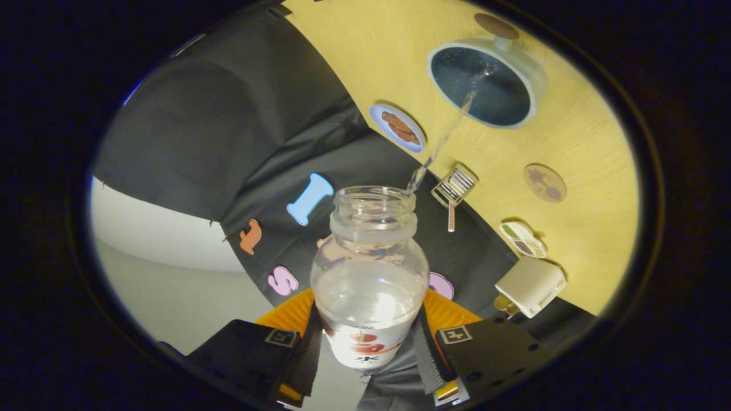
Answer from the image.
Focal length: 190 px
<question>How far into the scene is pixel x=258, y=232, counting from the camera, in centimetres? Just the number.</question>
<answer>101.8</answer>
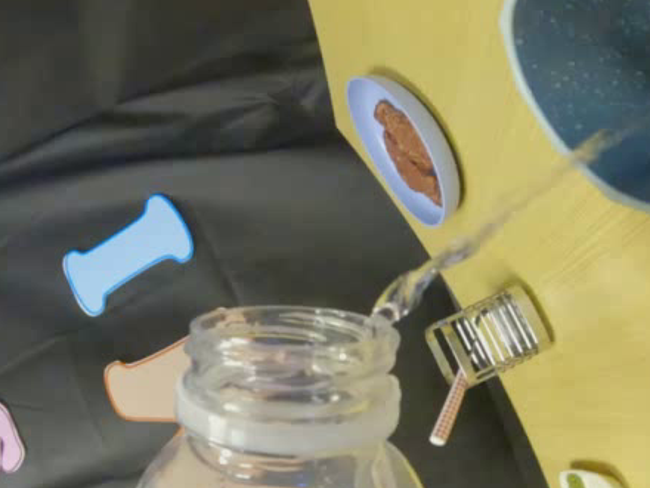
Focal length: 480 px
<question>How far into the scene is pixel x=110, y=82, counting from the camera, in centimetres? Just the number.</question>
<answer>95.5</answer>
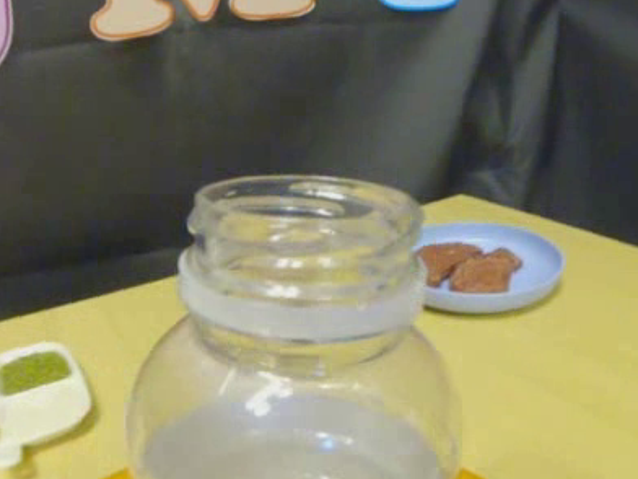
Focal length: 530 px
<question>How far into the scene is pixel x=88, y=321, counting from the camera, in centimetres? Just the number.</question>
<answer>49.5</answer>
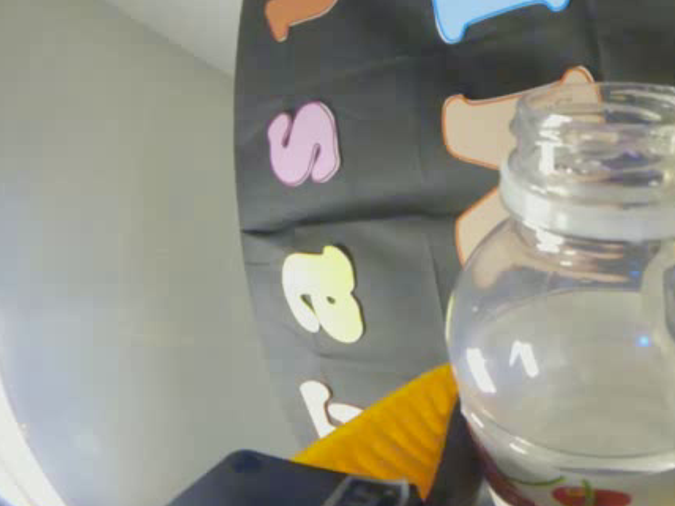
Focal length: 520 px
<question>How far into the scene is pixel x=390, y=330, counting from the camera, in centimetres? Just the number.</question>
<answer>104.9</answer>
